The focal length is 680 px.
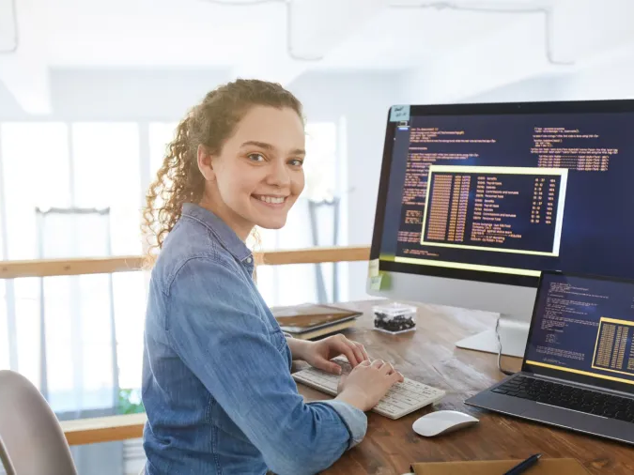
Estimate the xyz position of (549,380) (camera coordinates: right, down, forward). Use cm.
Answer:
(38, 24, 110)

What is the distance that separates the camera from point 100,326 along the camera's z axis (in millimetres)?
5832

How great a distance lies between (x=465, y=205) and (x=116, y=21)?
4358 mm

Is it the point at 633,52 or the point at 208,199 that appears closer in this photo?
the point at 208,199

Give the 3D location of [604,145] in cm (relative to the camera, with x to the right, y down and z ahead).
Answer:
(54, -17, 124)

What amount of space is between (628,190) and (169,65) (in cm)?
631

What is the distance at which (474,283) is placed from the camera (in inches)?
54.3

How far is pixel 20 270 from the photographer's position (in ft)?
6.58

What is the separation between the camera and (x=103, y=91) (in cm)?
708

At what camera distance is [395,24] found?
524 centimetres

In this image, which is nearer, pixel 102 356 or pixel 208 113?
pixel 208 113

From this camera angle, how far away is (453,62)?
6250 millimetres

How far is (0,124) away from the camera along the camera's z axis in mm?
6930

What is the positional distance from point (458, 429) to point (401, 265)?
0.58 metres

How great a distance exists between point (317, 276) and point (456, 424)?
6.24 metres

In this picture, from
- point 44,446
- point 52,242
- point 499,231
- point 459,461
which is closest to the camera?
point 459,461

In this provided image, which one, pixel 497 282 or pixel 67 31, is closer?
pixel 497 282

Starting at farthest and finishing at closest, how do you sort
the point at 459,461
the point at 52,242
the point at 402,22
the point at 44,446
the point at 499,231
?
the point at 52,242
the point at 402,22
the point at 499,231
the point at 44,446
the point at 459,461

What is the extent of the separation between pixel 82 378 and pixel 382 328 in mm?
5008

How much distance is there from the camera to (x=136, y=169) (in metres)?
7.24

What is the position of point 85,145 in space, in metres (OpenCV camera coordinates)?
(-2.38, -0.94, 7.11)

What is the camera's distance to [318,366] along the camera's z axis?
4.11 feet

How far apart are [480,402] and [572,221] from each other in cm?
43
